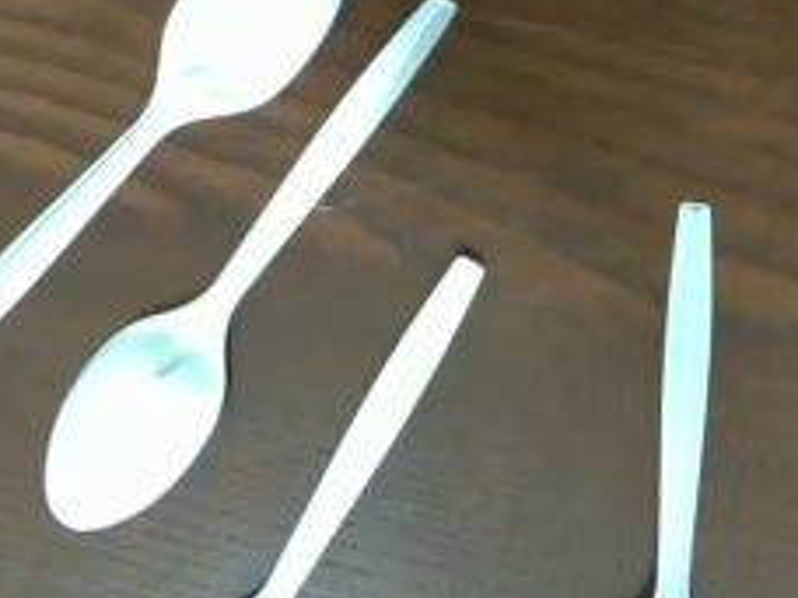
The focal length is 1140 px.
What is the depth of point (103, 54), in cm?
30.7
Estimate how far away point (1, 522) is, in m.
0.293
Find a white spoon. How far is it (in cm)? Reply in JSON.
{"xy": [141, 410], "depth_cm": 29.4}
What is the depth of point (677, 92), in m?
0.301
